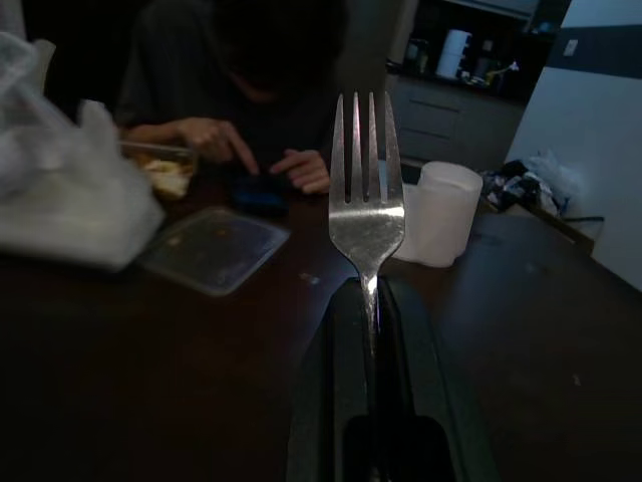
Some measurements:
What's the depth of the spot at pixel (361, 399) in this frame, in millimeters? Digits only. 67
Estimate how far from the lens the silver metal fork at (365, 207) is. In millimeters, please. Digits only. 125
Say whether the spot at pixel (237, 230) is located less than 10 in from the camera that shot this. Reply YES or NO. NO
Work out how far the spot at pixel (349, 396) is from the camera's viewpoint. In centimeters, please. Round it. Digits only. 7
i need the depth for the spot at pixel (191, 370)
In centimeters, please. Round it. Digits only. 28
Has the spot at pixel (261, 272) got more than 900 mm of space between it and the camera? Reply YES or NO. NO
